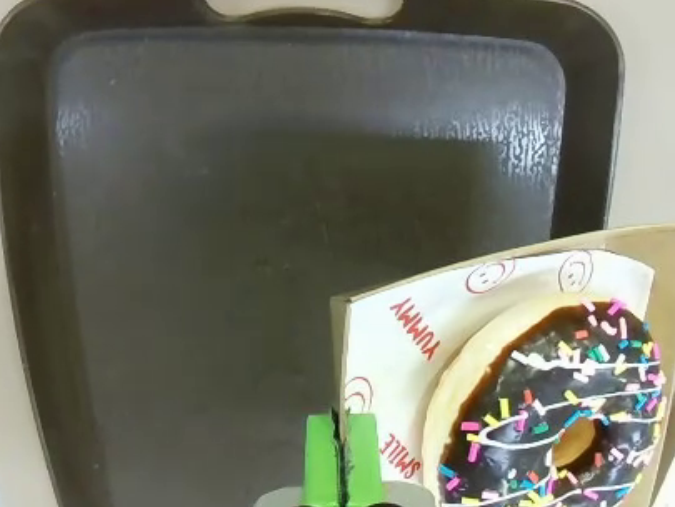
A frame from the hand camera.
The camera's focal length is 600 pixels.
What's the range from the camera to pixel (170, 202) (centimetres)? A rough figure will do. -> 29
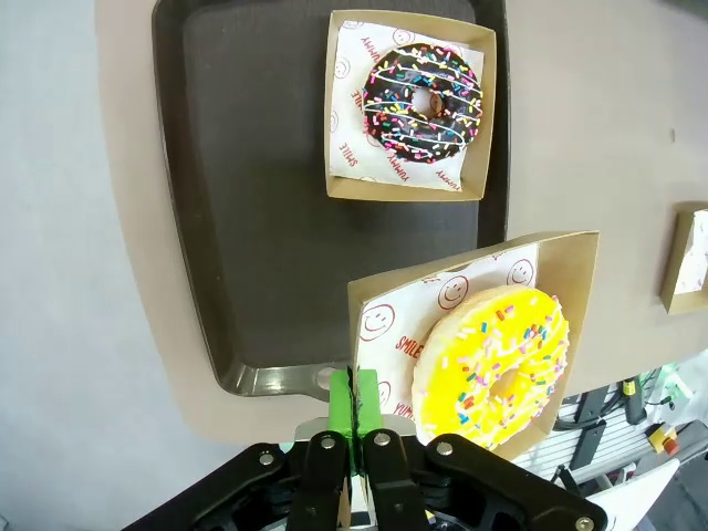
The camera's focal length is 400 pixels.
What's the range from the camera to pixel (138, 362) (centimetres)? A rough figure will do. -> 135
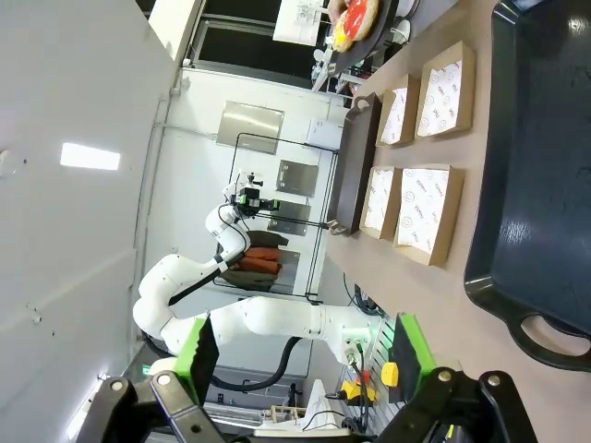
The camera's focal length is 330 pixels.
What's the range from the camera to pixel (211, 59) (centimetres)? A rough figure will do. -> 382
